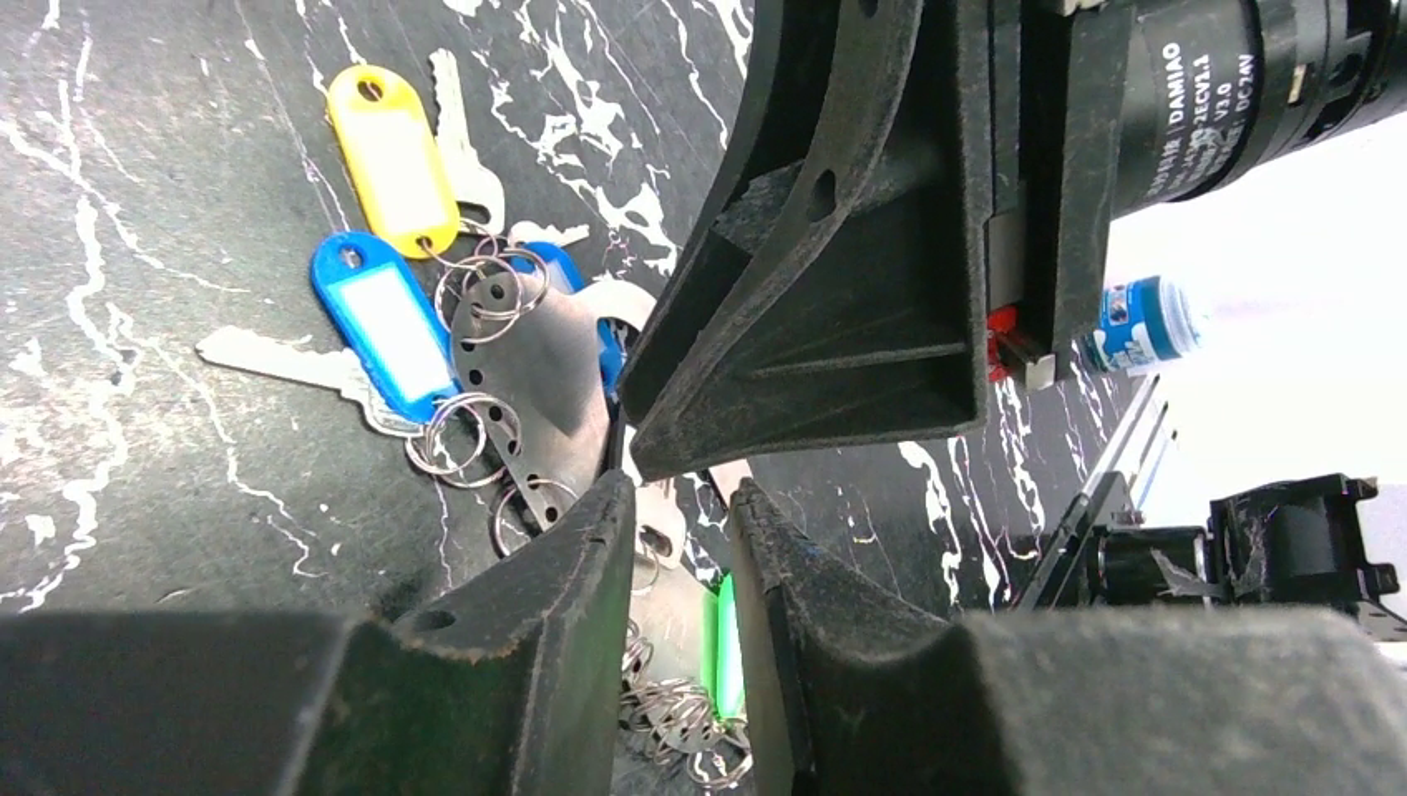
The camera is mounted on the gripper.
1. Planning a pinch grasp on the yellow key @ (374, 103): how wide is it? [cm] Digits only.
2.2
2. Grasp planning: width of the blue-tagged key @ (364, 282)? [cm] Digits only.
2.1
3. Between the yellow key @ (374, 103) and the blue-tagged key @ (364, 282), how far is it? [cm] Digits only.
4.7
4. I'd like the real length of the yellow key @ (374, 103), please. [cm] Digits only.
4.9
5. How long is the blue-tagged key @ (364, 282), as best you can tell? [cm] Digits only.
4.3
